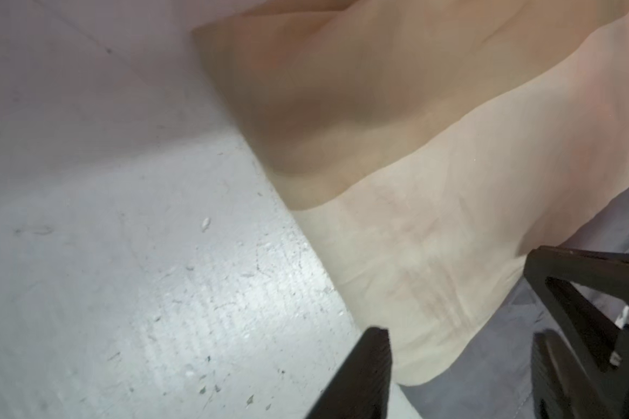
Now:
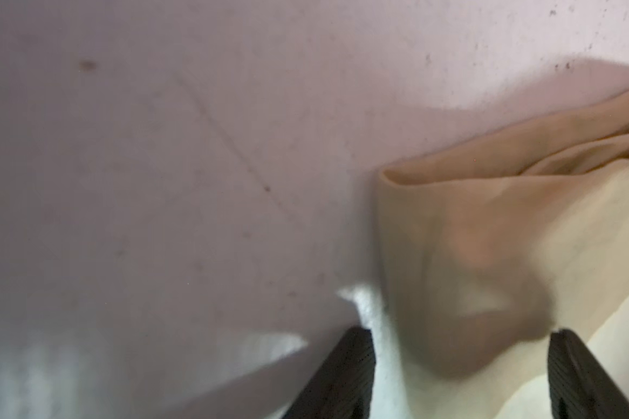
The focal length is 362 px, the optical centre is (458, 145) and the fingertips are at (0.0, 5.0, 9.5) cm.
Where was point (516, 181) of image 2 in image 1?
[295, 16]
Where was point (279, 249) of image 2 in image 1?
[137, 93]
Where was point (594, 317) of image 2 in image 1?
[422, 122]
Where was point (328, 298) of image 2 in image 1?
[193, 129]
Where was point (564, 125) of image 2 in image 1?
out of view
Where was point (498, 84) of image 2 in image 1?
out of view
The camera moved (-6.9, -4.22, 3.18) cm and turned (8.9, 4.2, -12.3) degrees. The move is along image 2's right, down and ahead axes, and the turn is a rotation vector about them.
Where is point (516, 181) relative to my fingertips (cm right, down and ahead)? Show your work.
In image 1: (295, 16)
Lens distortion: small
Without the rotation = (295, 16) rotated by (-8.9, -4.2, 12.3) degrees = (296, 40)
Parallax in x = 296 - 516 = -220 px
Pixels from centre = 296 - 458 = -162 px
Depth = (focal length * move right - pixels from centre * move ahead) / parallax = (362 * (-6.9) - (-162) * 3.18) / (-220) = (-2497.8 - (-515.16)) / (-220) = -1982.64 / (-220) = 9.0 cm
Right of the camera = (x - centre x) * depth / focal length = (516 - 458) * 9.0 / 362 = 1.4 cm
Down from the camera = (y - centre y) * depth / focal length = (181 - 145) * 9.0 / 362 = 0.9 cm
From the fingertips = (right, down, depth) - fingertips = (1.4, 0.9, 9.0) - (0.0, 5.0, 9.5) = (1.4, -4.1, -0.5) cm
Between the fingers? no
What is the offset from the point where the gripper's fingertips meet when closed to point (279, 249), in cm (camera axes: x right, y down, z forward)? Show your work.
In image 1: (137, 93)
Lens distortion: small
Without the rotation = (137, 93) rotated by (-8.9, -4.2, 12.3) degrees = (109, 75)
Parallax in y = 75 - 249 = -174 px
Pixels from centre = 75 - 145 = -70 px
Depth = (focal length * move down - pixels from centre * move ahead) / parallax = (362 * (-4.22) - (-70) * 3.18) / (-174) = (-1527.64 - (-222.6)) / (-174) = -1305.04 / (-174) = 7.5 cm
Right of the camera: about -3.7 cm
Down from the camera: about 2.0 cm
From the fingertips = (right, down, depth) - fingertips = (-3.7, 2.0, 7.5) - (0.0, 5.0, 9.5) = (-3.7, -3.0, -2.0) cm
Between the fingers? no
